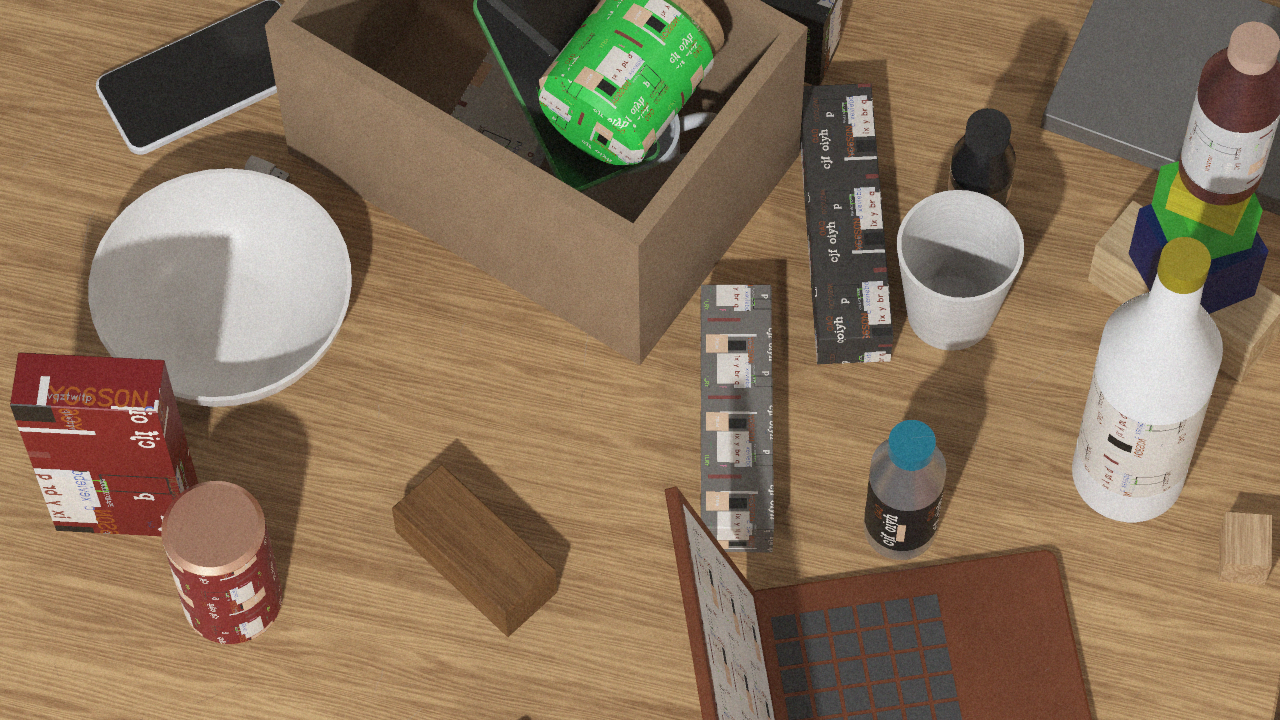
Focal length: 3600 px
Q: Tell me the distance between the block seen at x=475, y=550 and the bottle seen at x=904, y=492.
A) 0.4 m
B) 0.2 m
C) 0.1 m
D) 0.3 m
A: D
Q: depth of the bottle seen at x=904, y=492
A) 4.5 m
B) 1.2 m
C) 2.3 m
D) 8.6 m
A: C
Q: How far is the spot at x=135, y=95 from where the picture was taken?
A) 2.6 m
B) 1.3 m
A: A
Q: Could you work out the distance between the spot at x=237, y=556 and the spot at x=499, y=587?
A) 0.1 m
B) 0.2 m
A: B
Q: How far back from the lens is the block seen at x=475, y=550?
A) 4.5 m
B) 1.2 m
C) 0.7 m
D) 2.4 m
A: D
